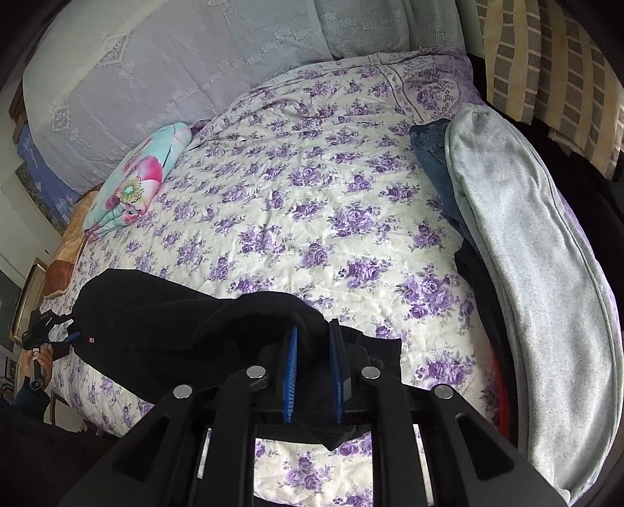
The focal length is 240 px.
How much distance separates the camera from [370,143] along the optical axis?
47.7 cm

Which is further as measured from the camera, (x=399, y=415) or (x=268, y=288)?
(x=268, y=288)

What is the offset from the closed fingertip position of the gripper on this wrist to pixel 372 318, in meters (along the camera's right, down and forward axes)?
(0.067, 0.023, 0.138)

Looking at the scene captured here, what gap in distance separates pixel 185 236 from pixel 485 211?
53.6cm

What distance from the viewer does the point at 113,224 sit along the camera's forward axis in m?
0.593

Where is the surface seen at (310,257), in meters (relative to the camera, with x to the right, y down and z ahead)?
(-0.005, -0.012, 0.343)

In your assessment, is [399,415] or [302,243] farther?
[302,243]

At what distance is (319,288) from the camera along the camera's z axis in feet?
1.017

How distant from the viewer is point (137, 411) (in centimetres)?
25.9

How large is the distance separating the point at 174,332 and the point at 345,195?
0.341 meters

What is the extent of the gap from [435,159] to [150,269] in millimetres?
605

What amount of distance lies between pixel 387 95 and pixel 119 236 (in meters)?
0.877

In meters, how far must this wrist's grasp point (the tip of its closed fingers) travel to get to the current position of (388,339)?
0.137

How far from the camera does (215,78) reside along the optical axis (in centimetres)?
58.1

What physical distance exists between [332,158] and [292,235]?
21.6 cm

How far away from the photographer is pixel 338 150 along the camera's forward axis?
1.584 ft

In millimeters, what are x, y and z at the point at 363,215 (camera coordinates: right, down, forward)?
(77, -79, 361)

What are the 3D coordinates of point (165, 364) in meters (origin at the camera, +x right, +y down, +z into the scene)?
(-0.109, 0.072, 0.141)

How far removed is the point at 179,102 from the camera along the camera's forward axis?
638mm

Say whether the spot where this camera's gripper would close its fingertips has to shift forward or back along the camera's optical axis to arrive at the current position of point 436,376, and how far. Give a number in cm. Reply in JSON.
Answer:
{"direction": "forward", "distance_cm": 7.7}

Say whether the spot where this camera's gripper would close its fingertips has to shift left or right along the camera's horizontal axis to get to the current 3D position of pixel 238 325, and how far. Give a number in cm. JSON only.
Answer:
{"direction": "left", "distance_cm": 4.3}

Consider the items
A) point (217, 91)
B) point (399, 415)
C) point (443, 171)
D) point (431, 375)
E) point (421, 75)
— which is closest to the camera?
point (399, 415)

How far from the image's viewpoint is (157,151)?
61.9 centimetres

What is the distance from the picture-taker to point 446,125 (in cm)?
36.4

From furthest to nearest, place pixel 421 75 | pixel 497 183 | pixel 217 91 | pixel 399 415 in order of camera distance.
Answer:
pixel 217 91 > pixel 421 75 > pixel 497 183 > pixel 399 415

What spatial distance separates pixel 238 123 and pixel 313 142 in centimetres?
30.0
